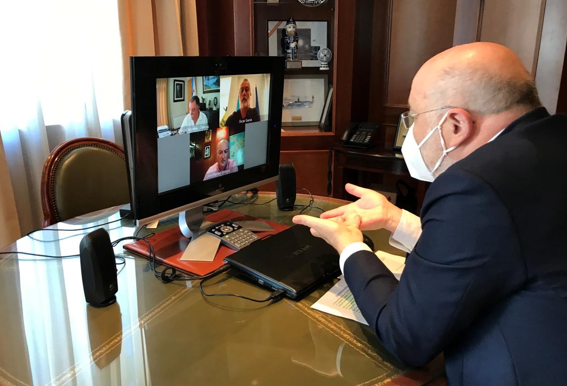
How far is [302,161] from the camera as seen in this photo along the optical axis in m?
2.80

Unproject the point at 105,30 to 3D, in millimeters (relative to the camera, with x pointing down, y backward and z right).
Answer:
(-870, -2495, -957)

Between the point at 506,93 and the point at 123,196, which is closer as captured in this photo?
the point at 506,93

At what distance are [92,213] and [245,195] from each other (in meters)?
0.60

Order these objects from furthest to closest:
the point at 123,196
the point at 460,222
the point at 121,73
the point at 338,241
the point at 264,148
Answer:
the point at 121,73 > the point at 123,196 > the point at 264,148 > the point at 338,241 > the point at 460,222

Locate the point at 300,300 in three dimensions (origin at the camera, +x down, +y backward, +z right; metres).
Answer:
(0.26, -1.12, 0.04)

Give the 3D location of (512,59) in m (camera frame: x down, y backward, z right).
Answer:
(-0.27, -0.94, 0.46)

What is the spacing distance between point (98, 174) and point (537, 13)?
6.81 feet

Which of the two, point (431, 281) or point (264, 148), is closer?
point (431, 281)

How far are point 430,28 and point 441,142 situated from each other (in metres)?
1.85

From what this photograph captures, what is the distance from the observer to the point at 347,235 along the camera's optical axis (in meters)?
1.13

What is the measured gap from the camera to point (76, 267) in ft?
4.25

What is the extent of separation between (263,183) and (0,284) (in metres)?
0.86

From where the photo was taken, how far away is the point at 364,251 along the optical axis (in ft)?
3.47

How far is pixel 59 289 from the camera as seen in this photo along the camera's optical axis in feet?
3.84

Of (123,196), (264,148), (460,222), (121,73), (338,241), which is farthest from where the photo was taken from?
(121,73)

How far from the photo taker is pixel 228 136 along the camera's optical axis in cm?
146

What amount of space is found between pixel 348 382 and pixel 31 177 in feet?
6.80

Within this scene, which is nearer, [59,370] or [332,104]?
[59,370]

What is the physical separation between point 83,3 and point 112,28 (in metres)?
0.19

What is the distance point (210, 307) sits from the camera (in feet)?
3.56

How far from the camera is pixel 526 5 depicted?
7.13 feet

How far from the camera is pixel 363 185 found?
3.13m
